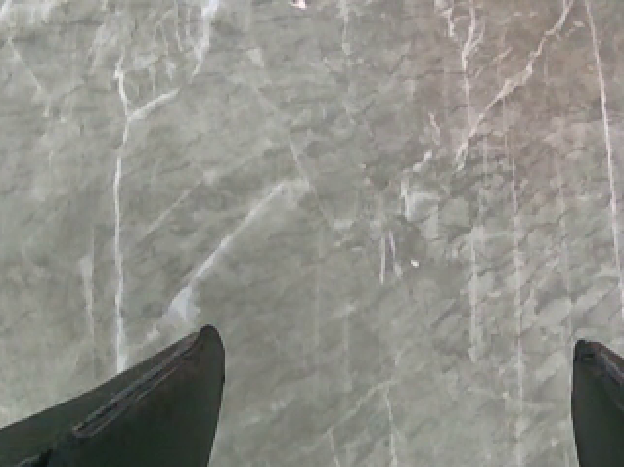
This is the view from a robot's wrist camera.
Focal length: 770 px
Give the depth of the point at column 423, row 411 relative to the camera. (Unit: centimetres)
Somewhere near 37.3 centimetres.
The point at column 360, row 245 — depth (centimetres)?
The depth is 39.3 centimetres.
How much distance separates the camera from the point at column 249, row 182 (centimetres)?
Depth: 38.6 centimetres.
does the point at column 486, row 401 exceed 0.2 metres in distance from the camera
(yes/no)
Yes.
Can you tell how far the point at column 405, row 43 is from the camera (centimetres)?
44.9 centimetres, roughly.
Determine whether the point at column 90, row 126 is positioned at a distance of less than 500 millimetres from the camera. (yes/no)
Yes.
